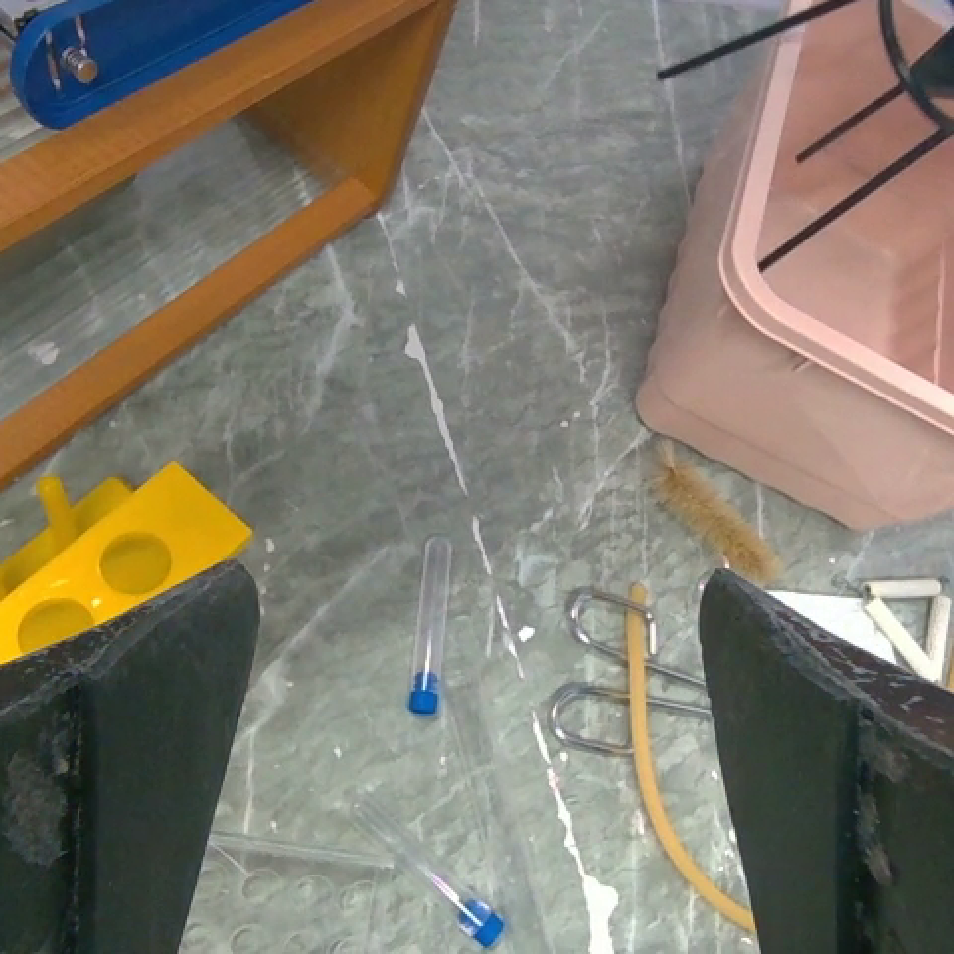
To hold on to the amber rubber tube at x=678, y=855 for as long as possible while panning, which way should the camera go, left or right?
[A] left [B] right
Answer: [B]
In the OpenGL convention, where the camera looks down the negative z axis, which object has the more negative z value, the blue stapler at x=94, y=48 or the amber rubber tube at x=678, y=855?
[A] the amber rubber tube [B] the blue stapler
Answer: [A]
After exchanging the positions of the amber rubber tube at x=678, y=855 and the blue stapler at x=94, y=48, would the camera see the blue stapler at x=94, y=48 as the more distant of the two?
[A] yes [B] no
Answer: [A]
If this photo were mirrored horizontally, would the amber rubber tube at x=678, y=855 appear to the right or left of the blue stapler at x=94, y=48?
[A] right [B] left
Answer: [B]
